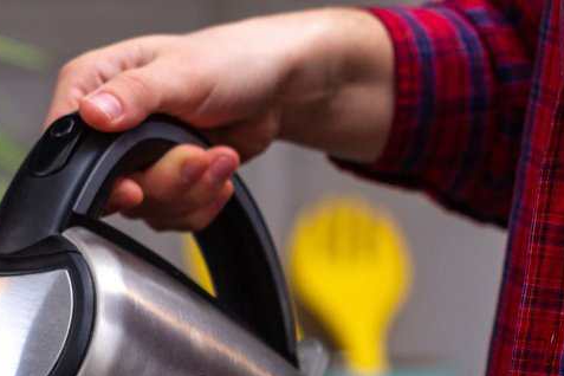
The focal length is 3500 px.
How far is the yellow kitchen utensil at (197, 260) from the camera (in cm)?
342.3
